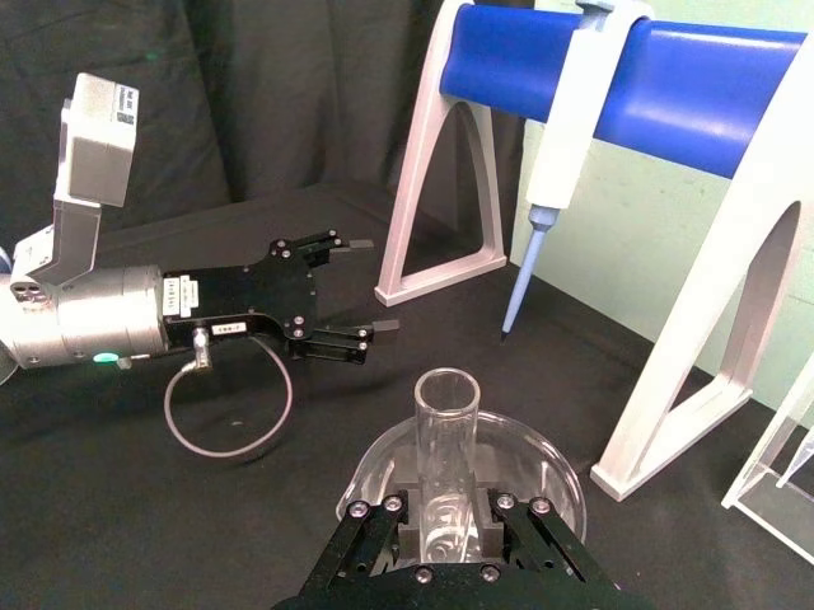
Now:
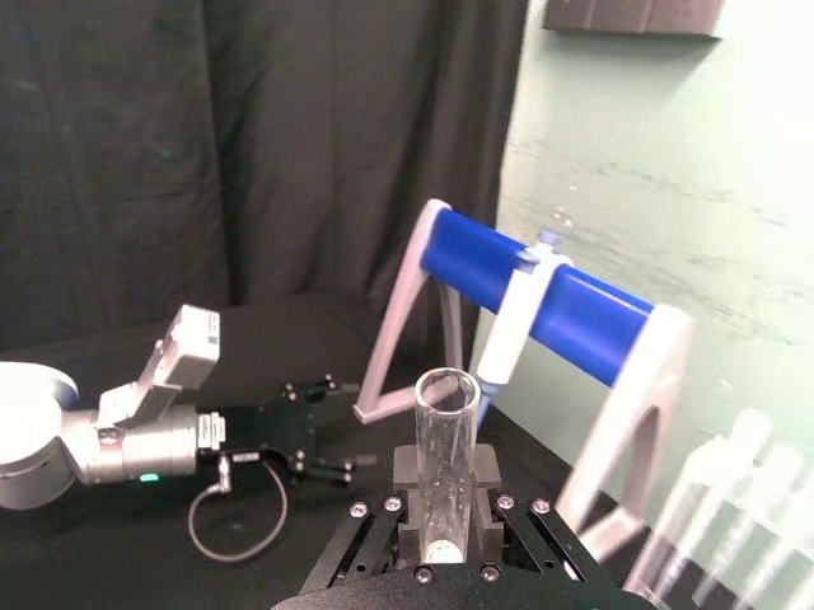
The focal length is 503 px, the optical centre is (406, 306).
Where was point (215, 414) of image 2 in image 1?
[185, 278]
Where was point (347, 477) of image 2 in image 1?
[363, 345]
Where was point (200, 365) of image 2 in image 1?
[111, 160]
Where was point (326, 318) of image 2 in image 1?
[339, 207]
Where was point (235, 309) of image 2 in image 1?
[233, 205]
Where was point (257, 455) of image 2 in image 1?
[244, 326]
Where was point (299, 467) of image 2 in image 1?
[298, 334]
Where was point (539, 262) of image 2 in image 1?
[613, 9]
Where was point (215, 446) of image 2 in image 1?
[185, 313]
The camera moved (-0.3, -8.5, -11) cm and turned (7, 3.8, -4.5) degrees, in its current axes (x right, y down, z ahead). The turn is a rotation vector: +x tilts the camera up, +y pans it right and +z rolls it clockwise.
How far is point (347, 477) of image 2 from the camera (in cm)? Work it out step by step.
Same point in image 1: (363, 345)
Lens distortion: small
Without the rotation = (363, 345) rotated by (-7, -3.8, 4.5) degrees = (323, 403)
Parallax in y = 403 - 477 = -74 px
Pixels from centre = 403 - 306 = 97 px
Depth = (focal length * move down - pixels from centre * move ahead) / parallax = (503 * (-8.5) - 97 * (-11)) / (-74) = (-4275.5 - (-1067)) / (-74) = -3208.5 / (-74) = 43.4 cm
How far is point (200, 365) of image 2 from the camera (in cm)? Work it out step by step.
Same point in image 1: (111, 160)
Lens distortion: small
Without the rotation = (111, 160) rotated by (-7, -3.8, 4.5) degrees = (85, 196)
Parallax in y = 196 - 365 = -169 px
Pixels from centre = 196 - 306 = -110 px
Depth = (focal length * move down - pixels from centre * move ahead) / parallax = (503 * (-8.5) - (-110) * (-11)) / (-169) = (-4275.5 - 1210) / (-169) = -5485.5 / (-169) = 32.5 cm
